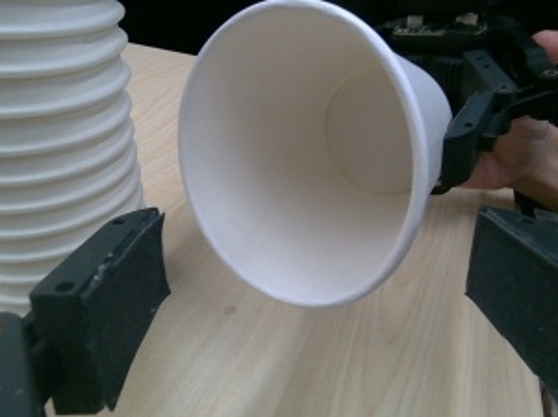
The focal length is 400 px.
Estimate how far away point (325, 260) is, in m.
0.145
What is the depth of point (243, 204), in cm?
15.5
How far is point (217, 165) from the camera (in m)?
0.150
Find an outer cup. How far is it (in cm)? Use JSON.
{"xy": [314, 115], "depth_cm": 16.9}
